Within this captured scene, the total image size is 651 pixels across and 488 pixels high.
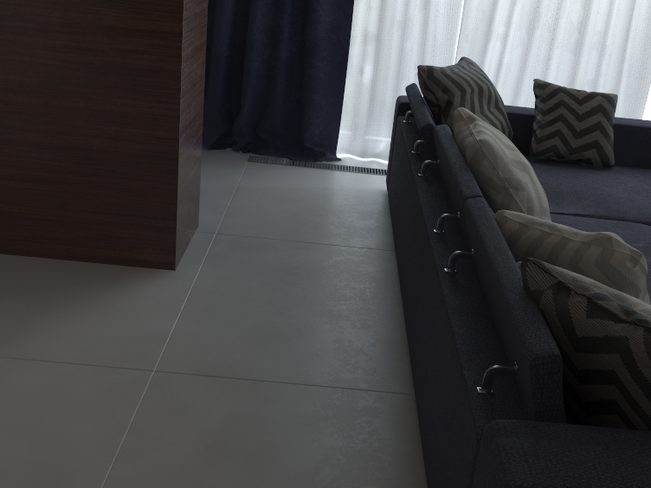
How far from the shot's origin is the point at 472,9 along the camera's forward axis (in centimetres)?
408

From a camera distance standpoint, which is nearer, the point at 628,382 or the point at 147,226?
the point at 628,382

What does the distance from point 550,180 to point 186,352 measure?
172 centimetres

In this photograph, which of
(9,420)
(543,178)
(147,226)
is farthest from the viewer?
(543,178)

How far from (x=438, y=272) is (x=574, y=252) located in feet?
1.17

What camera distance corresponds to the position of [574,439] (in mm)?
1255

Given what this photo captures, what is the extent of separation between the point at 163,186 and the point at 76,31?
590 mm

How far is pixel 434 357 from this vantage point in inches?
74.4

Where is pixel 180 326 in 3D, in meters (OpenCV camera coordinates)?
(-0.46, 0.26, 2.48)

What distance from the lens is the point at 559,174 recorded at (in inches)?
130

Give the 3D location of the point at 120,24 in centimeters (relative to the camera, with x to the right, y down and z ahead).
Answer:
(-67, -72, 251)

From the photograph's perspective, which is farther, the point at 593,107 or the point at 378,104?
the point at 378,104

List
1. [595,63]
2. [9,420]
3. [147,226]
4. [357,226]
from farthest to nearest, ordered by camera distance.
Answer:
[595,63]
[357,226]
[147,226]
[9,420]

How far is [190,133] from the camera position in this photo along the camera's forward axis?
2.84 m

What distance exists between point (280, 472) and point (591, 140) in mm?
2329

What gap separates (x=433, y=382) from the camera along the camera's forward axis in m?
1.87

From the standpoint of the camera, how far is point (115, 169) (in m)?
2.70

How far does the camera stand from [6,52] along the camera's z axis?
2557 mm

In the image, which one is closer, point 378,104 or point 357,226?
point 357,226

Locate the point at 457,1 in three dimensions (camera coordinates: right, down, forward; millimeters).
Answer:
(715, -1315, 4056)

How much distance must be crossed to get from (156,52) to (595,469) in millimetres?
1941

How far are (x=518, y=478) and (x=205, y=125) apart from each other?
11.2 ft

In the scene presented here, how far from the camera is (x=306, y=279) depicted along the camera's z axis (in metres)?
2.88
